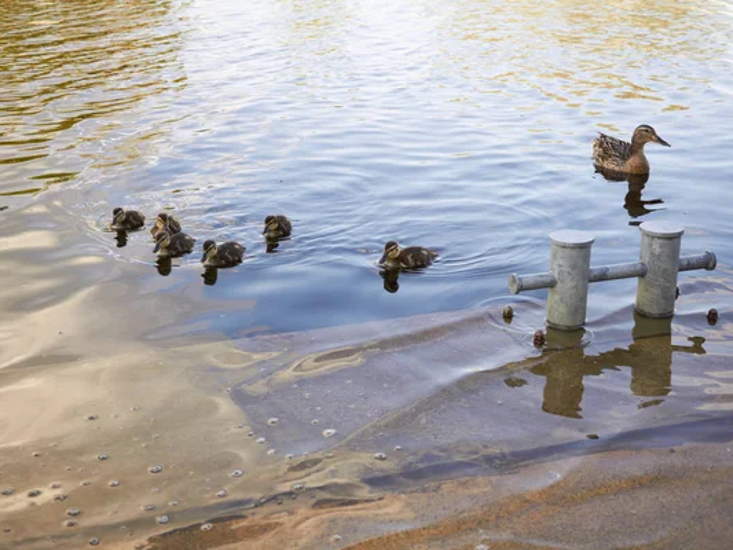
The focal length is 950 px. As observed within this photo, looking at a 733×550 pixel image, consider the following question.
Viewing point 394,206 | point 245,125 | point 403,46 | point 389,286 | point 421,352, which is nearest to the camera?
point 421,352

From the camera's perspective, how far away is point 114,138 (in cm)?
1325

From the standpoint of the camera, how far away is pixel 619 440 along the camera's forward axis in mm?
5333

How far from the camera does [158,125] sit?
14.0m

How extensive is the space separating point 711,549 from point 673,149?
897 cm

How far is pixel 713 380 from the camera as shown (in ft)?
19.8

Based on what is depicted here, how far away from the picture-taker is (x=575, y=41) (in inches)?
792

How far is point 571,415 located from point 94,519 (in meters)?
2.76

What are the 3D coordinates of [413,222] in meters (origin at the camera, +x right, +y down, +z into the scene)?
(0.48, -0.54, 9.71)

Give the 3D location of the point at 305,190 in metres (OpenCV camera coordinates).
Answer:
(-0.69, -0.97, 10.88)

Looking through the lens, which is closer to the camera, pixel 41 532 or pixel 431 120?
pixel 41 532

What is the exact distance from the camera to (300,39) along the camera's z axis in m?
22.2

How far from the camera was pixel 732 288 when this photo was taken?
7567mm

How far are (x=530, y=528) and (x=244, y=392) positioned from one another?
2238 millimetres

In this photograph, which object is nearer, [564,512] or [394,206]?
[564,512]

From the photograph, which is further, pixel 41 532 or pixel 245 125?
pixel 245 125

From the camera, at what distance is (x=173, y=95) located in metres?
16.2

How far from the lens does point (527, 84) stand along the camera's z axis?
16.3 metres

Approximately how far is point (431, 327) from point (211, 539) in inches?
113

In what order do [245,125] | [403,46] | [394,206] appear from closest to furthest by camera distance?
1. [394,206]
2. [245,125]
3. [403,46]

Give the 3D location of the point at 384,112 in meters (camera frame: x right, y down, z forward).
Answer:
(0.28, -2.55, 14.83)

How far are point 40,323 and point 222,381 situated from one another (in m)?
1.95

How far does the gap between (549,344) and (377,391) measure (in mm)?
1350
